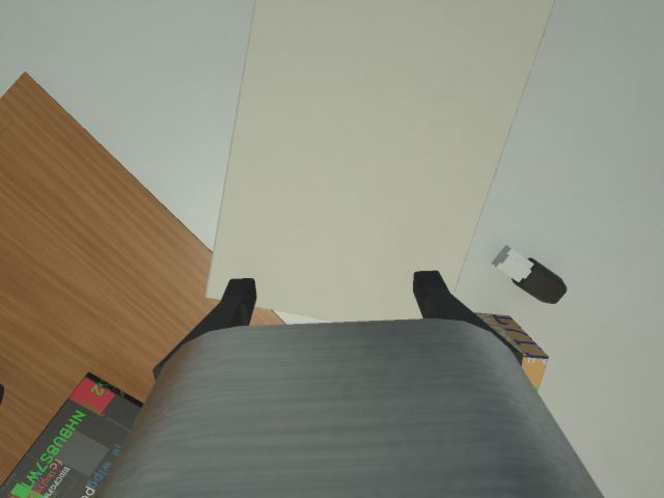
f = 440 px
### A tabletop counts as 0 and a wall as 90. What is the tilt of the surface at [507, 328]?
about 90 degrees

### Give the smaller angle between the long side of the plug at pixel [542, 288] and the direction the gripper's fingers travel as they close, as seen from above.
about 36 degrees

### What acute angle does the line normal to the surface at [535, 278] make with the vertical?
about 2 degrees

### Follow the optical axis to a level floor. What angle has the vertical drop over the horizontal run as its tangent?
about 72 degrees

